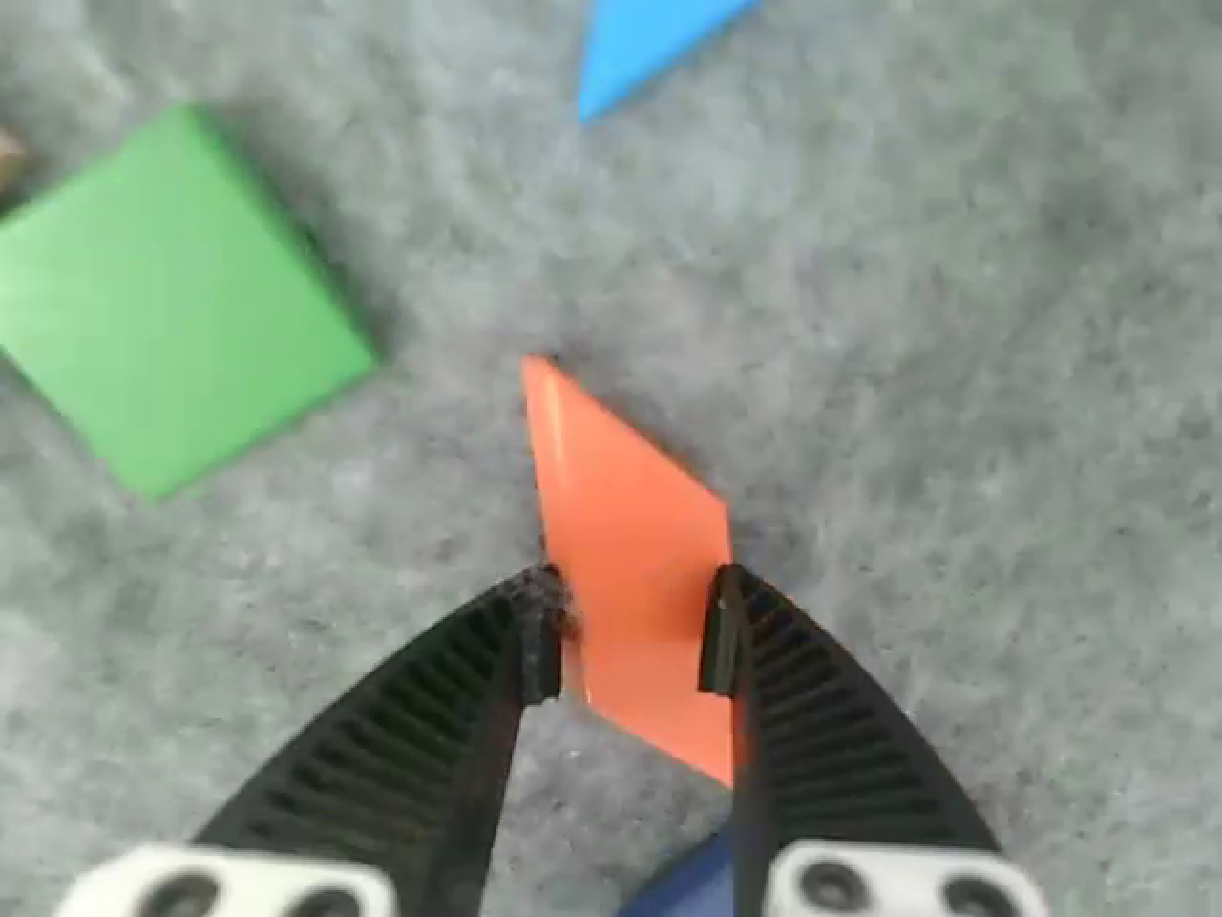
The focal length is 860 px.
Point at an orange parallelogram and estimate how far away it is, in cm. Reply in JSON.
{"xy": [631, 528], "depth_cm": 12.1}
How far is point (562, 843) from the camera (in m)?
0.14
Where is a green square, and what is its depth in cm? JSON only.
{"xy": [172, 352], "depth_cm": 10.4}
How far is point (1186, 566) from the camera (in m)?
0.14
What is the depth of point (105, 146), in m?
0.11
